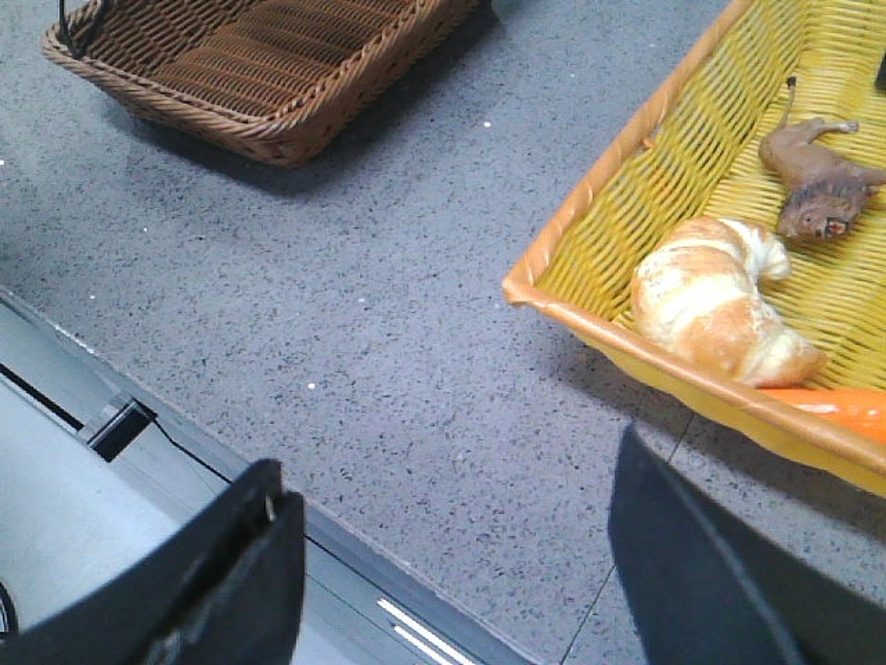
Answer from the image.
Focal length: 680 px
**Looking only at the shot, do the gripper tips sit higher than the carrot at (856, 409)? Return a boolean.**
False.

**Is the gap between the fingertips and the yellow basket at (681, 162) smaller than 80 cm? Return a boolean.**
True

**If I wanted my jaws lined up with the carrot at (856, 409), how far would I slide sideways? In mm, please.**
Right: 172 mm.

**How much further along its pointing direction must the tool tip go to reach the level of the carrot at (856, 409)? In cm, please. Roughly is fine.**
16 cm.

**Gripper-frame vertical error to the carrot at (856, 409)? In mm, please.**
Down: 67 mm.

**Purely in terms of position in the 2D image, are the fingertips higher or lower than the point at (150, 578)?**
Higher.

